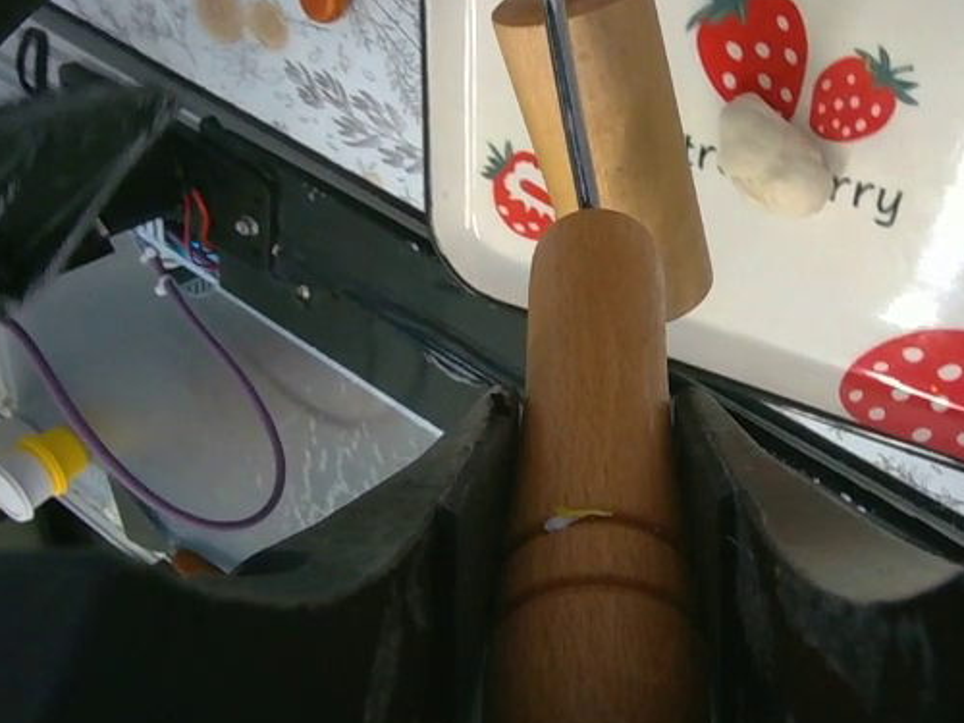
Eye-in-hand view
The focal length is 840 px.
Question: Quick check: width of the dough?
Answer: 0.032 metres

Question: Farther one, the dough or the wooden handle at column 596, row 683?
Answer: the dough

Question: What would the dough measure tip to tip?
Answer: 0.053 metres

